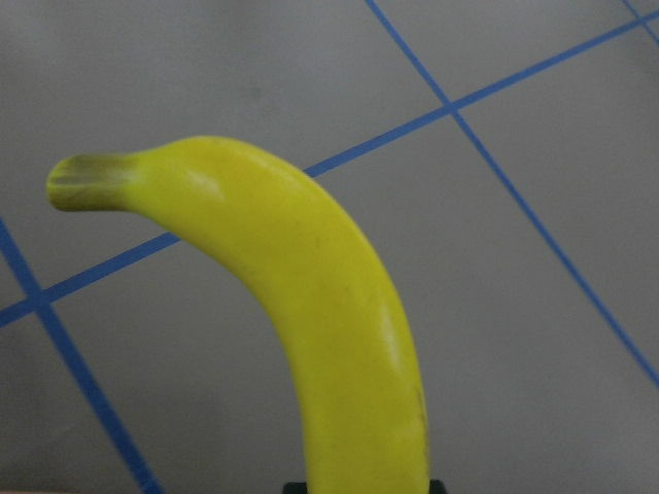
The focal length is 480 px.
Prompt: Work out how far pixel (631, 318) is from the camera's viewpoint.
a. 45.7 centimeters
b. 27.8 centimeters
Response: a. 45.7 centimeters

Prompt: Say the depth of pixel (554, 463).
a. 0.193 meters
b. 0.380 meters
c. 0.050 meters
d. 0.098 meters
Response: b. 0.380 meters

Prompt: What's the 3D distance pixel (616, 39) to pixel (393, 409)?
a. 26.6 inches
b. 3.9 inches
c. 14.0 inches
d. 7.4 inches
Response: a. 26.6 inches

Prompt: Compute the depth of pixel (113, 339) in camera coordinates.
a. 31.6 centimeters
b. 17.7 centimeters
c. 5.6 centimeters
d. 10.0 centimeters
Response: a. 31.6 centimeters

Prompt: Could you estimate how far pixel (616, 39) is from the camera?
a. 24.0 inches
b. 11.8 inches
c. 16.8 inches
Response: a. 24.0 inches

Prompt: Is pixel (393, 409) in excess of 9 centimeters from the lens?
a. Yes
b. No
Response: a. Yes

